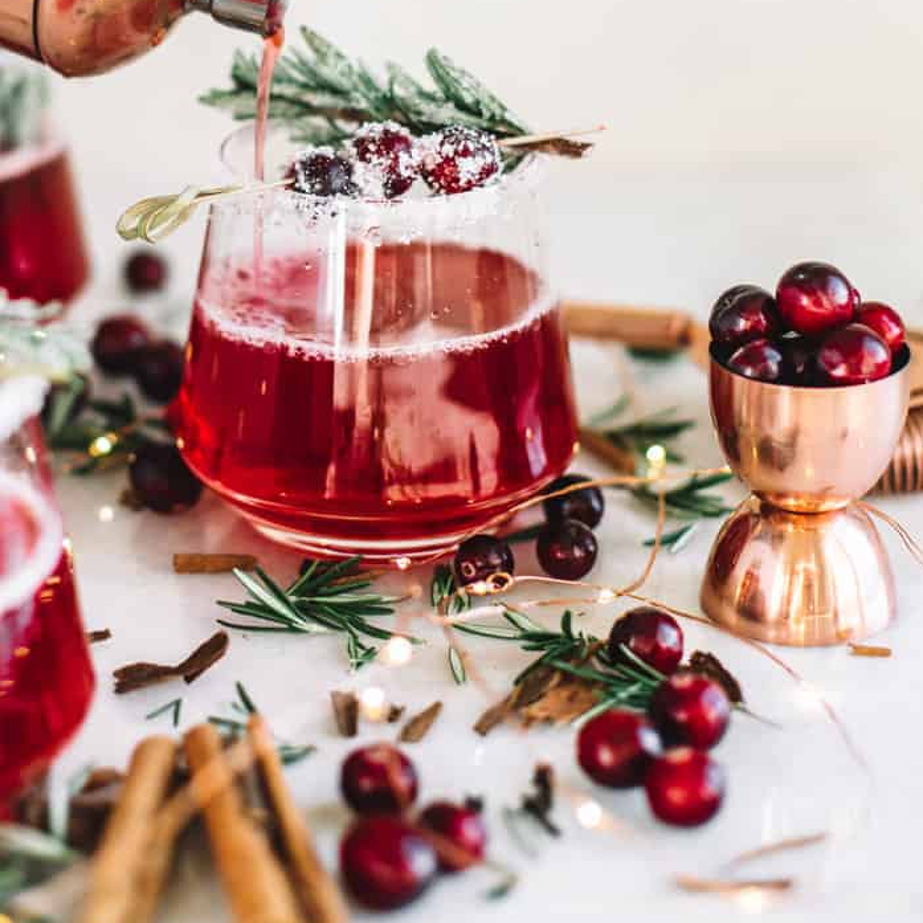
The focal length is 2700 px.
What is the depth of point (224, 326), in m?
0.662
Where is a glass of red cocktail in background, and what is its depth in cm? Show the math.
Location: (376, 363)
Edge pixels: (195, 327), (571, 399)
Apparent size = √((571 - 195)² + (399 - 327)²) = 383 px
True size ≈ 9.2 cm
Depth = focal length × true size / apparent size = 2700 × 9.2 / 383 = 64.9 cm
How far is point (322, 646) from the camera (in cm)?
64.9
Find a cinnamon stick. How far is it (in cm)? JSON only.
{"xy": [264, 870], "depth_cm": 54.1}
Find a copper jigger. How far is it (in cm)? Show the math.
Location: (804, 509)
Edge pixels: (793, 641), (813, 389)
Apparent size = √((813 - 793)² + (641 - 389)²) = 253 px
True size ≈ 6.0 cm
Depth = focal length × true size / apparent size = 2700 × 6.0 / 253 = 64.0 cm
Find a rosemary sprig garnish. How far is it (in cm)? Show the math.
Location: (360, 93)
Edge pixels: (207, 93), (583, 148)
Apparent size = √((583 - 207)² + (148 - 93)²) = 380 px
True size ≈ 10.1 cm
Depth = focal length × true size / apparent size = 2700 × 10.1 / 380 = 71.8 cm
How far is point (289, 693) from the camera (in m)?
0.628
